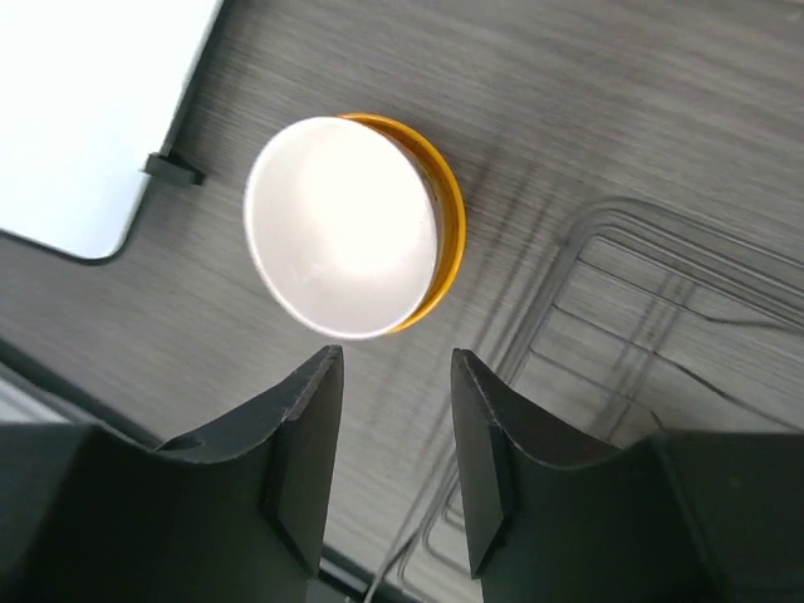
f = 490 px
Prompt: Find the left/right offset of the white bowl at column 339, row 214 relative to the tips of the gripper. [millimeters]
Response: Left: 33 mm

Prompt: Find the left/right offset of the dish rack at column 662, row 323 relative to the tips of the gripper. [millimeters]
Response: Right: 155 mm

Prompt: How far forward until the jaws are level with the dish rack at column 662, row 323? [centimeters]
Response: Around 9.4 cm

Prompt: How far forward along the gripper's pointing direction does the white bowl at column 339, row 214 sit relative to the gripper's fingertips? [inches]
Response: Around 5.0 in

